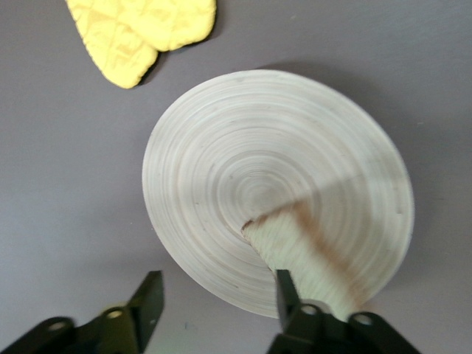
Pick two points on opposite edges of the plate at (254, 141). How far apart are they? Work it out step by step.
Physical size: about 28.4 cm
Edge pixels: (149, 216), (403, 163)
Size in pixels = sqrt((403 - 149)^2 + (216 - 163)^2) = 259 px
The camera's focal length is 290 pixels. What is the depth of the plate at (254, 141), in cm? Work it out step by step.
Distance from the camera = focal length * physical size / size in pixels = 290 * 28.4 / 259 = 31.8 cm
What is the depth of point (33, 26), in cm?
38.1
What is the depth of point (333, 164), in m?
0.28
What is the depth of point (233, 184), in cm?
34.4
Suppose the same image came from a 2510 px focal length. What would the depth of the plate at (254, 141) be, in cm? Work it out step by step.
Distance from the camera = focal length * physical size / size in pixels = 2510 * 28.4 / 259 = 275.2 cm
